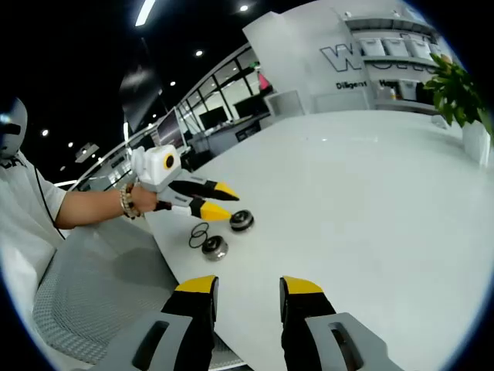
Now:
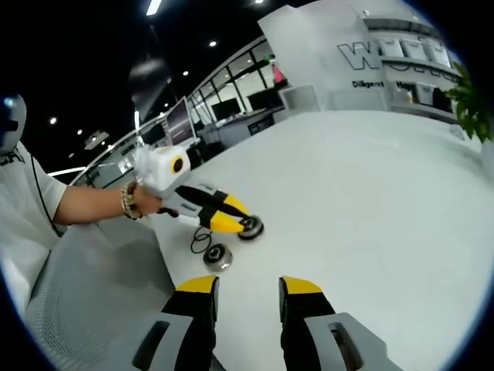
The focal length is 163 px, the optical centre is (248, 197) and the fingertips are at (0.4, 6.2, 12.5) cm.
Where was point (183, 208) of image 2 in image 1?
[176, 200]
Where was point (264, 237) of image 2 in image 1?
[254, 228]
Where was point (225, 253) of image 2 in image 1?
[221, 243]
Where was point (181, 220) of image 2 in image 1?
[175, 212]
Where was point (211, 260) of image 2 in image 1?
[208, 250]
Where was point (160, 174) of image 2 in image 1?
[154, 171]
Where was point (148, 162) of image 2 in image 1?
[143, 162]
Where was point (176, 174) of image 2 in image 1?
[168, 169]
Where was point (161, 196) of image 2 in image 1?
[156, 190]
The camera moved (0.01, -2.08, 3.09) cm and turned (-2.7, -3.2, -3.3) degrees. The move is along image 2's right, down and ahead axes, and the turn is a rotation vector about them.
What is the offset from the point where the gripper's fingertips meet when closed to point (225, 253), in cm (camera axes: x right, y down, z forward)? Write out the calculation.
In image 1: (221, 243)
Lens distortion: small
Without the rotation = (221, 243) rotated by (2.7, 3.2, 3.3) degrees = (228, 233)
Shift in y = 233 − 253 = -20 px
Pixels from centre = 233 − 197 = 36 px
Depth = (focal length × move down − pixels from centre × move ahead) ÷ shift = (163 × (-2.08) − 36 × 3.09) ÷ (-20) = (-339.04 − 111.24) ÷ (-20) = -450.28 ÷ (-20) = 22.5 cm
Right of the camera ≈ -3.3 cm
Down from the camera ≈ 8.0 cm
Offset = (right, down, depth) − fingertips = (-3.3, 8.0, 22.5) − (0.4, 6.2, 12.5) = (-3.7, 1.8, 10.0) cm
If I closed now, would that point be between the fingertips? no
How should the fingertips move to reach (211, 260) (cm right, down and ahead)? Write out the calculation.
In image 1: (208, 250)
Lens distortion: too large to triangulate
Depth by eye ≈ 21.2 cm
Right of the camera ≈ -5.3 cm
Down from the camera ≈ 8.8 cm
Offset = (right, down, depth) − fingertips = (-5.3, 8.8, 21.2) − (0.4, 6.2, 12.5) = (-5.7, 2.6, 8.7) cm
If I closed now, would that point be between the fingertips? no
